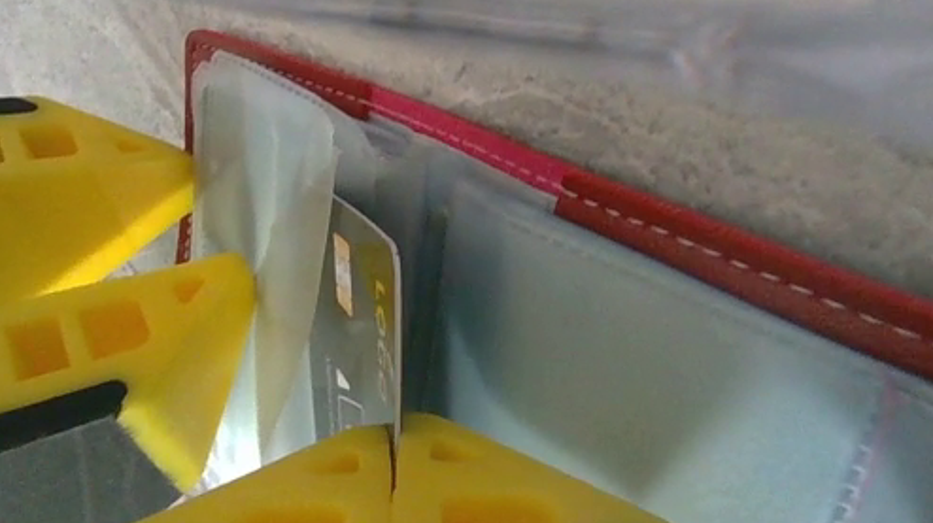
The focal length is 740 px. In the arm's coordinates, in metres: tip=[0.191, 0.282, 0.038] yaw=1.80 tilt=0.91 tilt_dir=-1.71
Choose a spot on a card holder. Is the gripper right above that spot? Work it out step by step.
Card holder: at (665, 221)
Going straight down, the gripper lands at: (497, 409)
Offset right in the image ≈ 0.024 m
Offset up in the image ≈ 0.030 m
Image right, in the arm's axes = (cos(yaw), sin(yaw)) = (cos(1.80), sin(1.80)) = (-0.227, 0.974)
Image up, in the arm's axes = (-sin(yaw), cos(yaw)) = (-0.974, -0.227)
Move = offset right · image right + offset up · image up = 0.024 · (-0.227, 0.974) + 0.030 · (-0.974, -0.227) = (-0.035, 0.017) m
Goal = tip + move = (0.191, 0.282) + (-0.035, 0.017) = (0.156, 0.299) m
Length of the move = √((-0.035)² + 0.017²) = 0.039 m
Lined up (within 0.02 m)? 0.039 ≥ 0.02, so no
